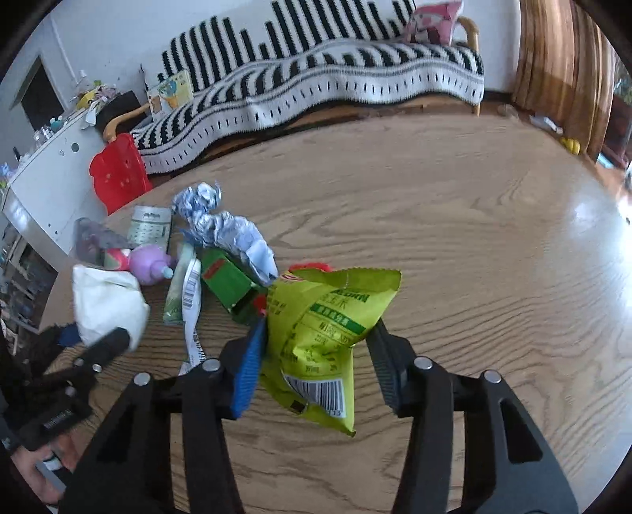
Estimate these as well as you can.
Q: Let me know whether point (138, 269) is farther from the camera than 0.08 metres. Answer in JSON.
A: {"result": true}
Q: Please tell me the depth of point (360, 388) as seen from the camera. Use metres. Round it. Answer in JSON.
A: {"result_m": 0.13}
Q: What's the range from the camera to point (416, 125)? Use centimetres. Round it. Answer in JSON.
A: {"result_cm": 29}
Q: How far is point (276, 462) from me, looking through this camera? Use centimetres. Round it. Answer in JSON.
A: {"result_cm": 11}
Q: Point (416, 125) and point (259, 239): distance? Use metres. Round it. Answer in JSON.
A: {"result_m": 0.27}
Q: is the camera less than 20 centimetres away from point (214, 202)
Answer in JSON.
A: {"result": false}
